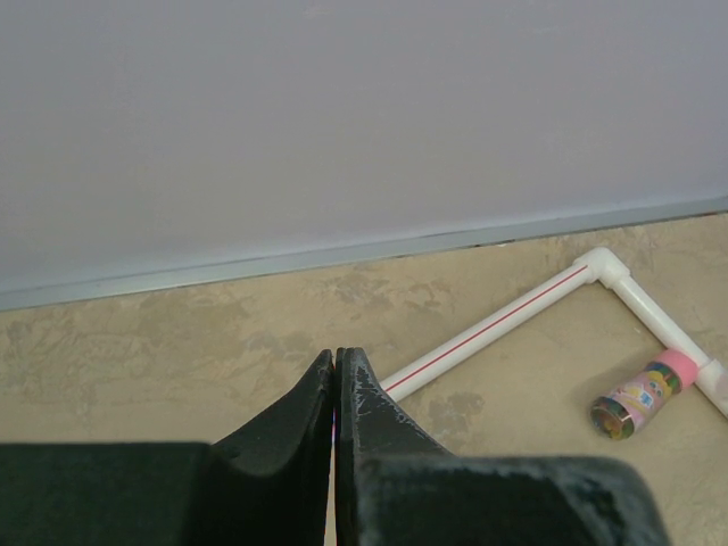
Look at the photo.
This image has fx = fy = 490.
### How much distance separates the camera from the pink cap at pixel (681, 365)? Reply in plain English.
That's 0.499 m.

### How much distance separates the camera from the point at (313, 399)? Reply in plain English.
That's 0.098 m.

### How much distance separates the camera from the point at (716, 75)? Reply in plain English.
That's 0.495 m.

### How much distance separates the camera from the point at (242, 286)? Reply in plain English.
That's 0.538 m.

